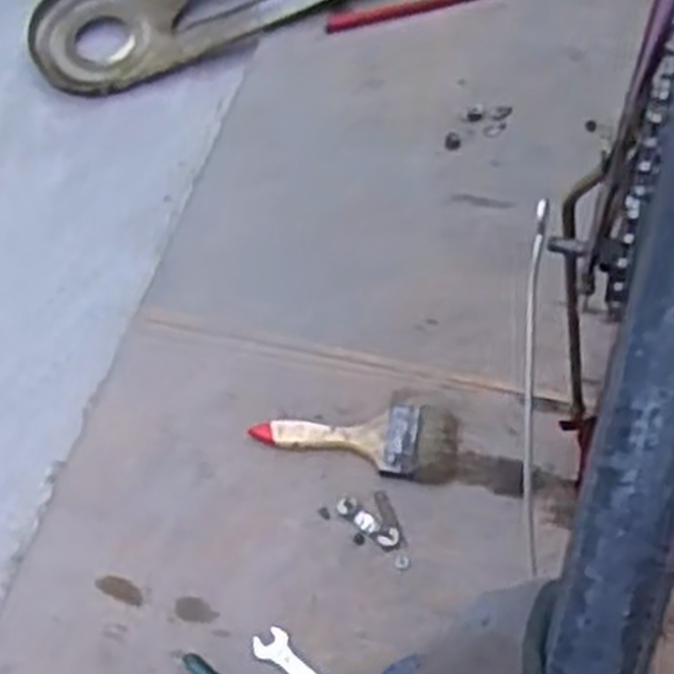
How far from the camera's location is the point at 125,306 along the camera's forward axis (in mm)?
1131

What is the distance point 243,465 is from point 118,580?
14.8 cm

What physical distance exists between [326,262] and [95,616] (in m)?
0.42

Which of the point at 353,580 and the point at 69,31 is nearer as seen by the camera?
the point at 353,580

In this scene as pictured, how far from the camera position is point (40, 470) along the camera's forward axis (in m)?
1.04

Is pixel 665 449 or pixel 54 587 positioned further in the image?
pixel 54 587

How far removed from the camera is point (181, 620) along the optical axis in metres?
0.90

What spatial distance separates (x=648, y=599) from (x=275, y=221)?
0.89m

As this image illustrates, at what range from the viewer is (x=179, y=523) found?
0.95m

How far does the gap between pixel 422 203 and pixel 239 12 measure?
14.65 inches

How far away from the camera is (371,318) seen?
42.59 inches

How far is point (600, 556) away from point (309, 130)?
0.97 meters

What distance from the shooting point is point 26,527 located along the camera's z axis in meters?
1.00

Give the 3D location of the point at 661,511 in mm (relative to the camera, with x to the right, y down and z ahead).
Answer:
(91, 49, 302)

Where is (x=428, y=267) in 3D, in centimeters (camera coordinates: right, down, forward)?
(9.3, -7.0, 111.0)

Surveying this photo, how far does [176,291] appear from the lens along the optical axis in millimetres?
1129

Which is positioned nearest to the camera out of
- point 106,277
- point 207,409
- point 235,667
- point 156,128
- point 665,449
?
point 665,449

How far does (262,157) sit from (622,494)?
96.4 centimetres

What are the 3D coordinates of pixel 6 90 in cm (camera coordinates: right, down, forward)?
(-39.0, -28.9, 132.9)

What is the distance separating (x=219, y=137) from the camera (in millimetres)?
1255

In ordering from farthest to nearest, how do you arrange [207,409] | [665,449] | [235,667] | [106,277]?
[106,277] > [207,409] > [235,667] > [665,449]

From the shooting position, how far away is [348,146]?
47.64 inches

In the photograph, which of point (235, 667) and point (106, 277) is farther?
point (106, 277)
